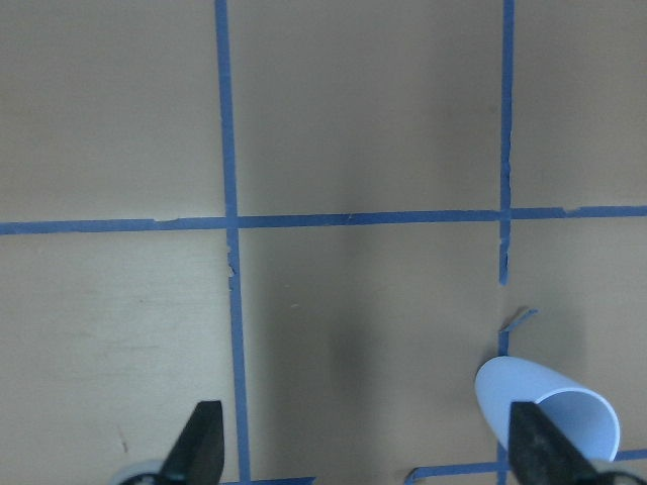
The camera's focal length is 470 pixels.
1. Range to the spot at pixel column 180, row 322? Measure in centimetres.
about 40.2 cm
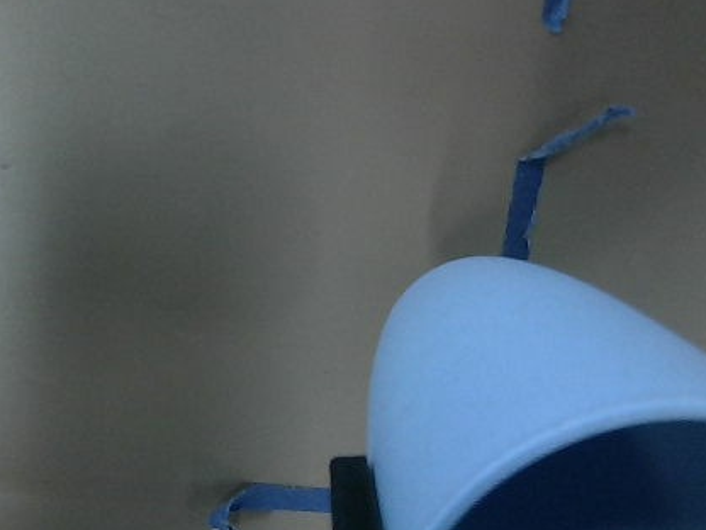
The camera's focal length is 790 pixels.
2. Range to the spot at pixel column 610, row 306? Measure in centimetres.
about 17.9 cm
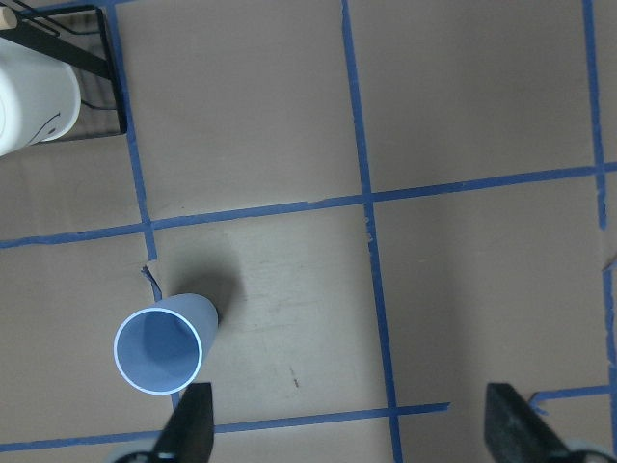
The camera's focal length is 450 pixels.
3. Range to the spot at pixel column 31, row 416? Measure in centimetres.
about 51.6 cm
